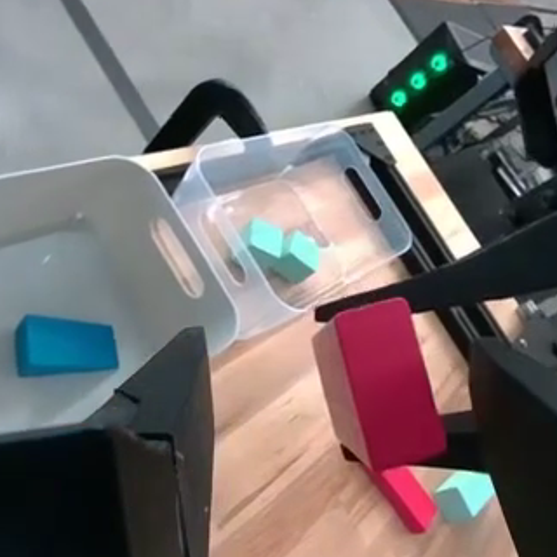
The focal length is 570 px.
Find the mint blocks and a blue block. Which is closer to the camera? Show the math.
Mint blocks: pixel (279, 249), depth ≈ 47.9 cm
Blue block: pixel (65, 345), depth ≈ 33.6 cm
Depths: 33.6 < 47.9
Answer: blue block
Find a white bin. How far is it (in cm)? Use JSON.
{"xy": [152, 235], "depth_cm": 37.4}
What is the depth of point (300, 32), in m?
2.46
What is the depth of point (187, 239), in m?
0.36
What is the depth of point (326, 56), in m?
2.50
